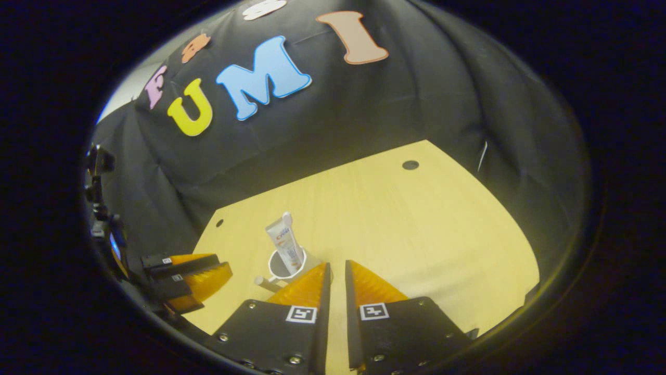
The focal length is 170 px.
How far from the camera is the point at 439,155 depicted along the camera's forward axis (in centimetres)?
44.7

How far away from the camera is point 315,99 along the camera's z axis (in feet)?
1.534

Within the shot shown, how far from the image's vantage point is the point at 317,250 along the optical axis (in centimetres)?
40.3

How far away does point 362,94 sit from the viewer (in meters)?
0.441

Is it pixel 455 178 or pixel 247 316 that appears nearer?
pixel 247 316

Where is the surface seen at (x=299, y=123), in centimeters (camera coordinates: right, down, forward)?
(-9.9, -32.2, 53.8)

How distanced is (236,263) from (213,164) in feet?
1.870

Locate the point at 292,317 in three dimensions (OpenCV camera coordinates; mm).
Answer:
(-18, 64, 65)

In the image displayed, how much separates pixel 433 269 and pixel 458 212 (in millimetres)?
152

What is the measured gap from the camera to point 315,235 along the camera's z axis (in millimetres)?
448

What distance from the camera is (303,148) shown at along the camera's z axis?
0.616 metres

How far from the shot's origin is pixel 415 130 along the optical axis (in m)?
0.522

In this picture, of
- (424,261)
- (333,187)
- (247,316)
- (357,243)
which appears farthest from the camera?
(333,187)

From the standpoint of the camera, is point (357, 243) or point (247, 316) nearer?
point (247, 316)

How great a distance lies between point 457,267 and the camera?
0.697 ft

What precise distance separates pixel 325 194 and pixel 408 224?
0.997 feet

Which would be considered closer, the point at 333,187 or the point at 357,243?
the point at 357,243

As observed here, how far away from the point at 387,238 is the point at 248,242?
0.474 m

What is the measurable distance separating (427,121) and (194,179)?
3.983ft

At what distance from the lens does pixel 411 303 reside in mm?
70

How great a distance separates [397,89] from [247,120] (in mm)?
560

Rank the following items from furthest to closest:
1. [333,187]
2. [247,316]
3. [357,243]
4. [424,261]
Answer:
[333,187], [357,243], [424,261], [247,316]

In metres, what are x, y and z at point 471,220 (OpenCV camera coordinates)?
(0.294, 0.038, 0.258)
